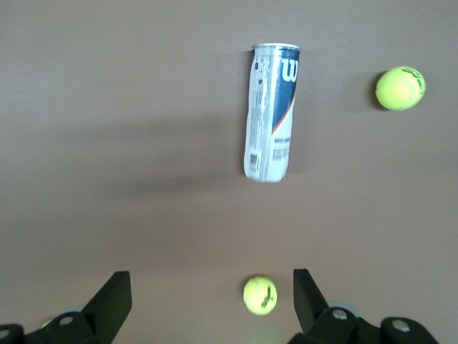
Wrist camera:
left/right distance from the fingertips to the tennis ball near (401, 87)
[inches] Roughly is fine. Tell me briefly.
11 in right.
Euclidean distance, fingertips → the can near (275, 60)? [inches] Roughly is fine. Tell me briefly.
My estimate: 13 in.
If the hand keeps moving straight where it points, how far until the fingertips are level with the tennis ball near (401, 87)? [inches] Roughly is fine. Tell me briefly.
11 in or so.
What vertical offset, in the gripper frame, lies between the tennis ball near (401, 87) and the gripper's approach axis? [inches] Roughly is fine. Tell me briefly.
Move 6 in up.
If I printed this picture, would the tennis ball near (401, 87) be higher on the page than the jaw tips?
Yes.
